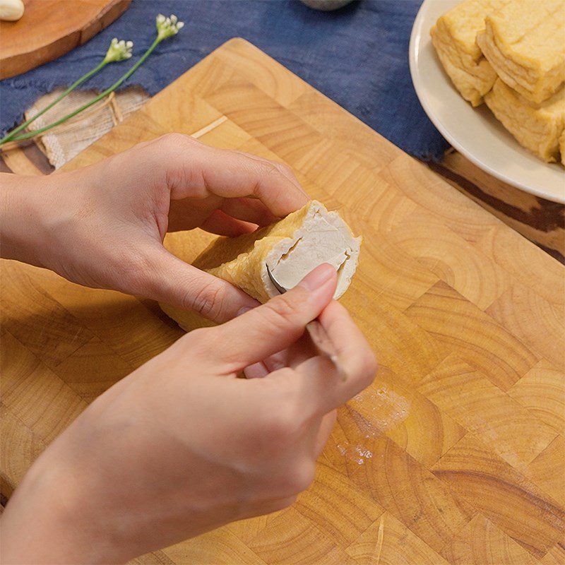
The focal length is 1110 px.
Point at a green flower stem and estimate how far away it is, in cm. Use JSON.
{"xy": [94, 99], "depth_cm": 74.0}
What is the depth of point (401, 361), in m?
0.615
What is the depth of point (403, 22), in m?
0.770
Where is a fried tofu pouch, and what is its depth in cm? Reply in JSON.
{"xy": [280, 255], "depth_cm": 53.4}
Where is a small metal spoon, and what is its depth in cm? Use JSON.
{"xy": [316, 334], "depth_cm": 49.6}
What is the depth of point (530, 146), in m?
0.661
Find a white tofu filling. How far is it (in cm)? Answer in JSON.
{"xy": [314, 251], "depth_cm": 54.2}
